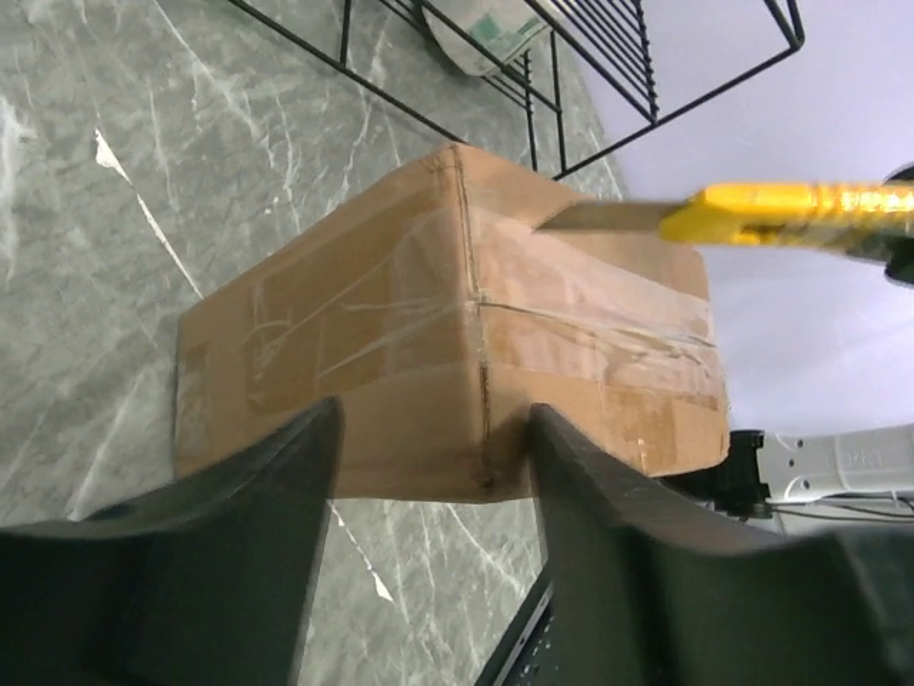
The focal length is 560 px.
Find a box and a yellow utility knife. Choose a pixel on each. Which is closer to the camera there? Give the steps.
Box: pixel (423, 306), depth ≈ 14.8 cm
Yellow utility knife: pixel (859, 220), depth ≈ 12.0 cm
Compare the depths: 12.0 < 14.8
Closer: yellow utility knife
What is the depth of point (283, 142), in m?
0.37
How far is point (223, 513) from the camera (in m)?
0.08
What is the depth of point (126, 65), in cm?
30.5
